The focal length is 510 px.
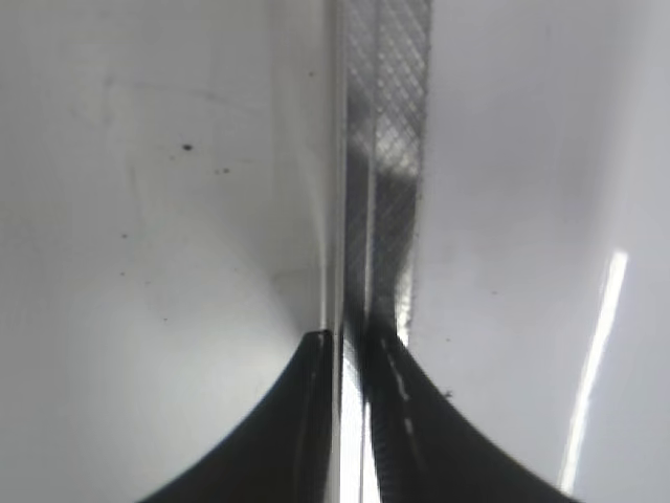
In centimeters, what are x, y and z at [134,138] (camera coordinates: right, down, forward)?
(-4.1, -2.0, 10.7)

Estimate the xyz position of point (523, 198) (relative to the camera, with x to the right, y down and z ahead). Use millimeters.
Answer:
(42, -8, 115)

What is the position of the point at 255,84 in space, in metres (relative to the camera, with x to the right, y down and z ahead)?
(-0.016, -0.030, 0.104)

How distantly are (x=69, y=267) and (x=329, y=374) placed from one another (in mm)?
63

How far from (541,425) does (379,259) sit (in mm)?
78

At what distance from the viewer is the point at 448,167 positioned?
0.11m

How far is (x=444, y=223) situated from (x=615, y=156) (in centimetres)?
4.3

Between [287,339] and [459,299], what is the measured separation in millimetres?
43

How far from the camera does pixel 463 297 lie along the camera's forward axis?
0.401 ft

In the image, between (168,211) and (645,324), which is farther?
(645,324)

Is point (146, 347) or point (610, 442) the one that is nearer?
point (146, 347)

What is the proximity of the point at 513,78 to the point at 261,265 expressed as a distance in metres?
0.07

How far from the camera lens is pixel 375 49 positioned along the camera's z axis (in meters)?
0.10

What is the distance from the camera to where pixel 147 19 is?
99 millimetres

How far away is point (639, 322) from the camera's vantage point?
0.459 feet

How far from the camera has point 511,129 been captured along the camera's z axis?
0.11 m

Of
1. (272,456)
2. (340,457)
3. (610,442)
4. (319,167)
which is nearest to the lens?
(272,456)

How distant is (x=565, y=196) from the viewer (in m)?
0.12

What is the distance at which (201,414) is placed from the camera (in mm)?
134

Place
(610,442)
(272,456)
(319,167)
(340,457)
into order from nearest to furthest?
(272,456) → (319,167) → (340,457) → (610,442)

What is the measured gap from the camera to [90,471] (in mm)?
137

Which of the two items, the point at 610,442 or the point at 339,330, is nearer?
the point at 339,330

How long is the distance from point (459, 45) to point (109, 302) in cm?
9.5
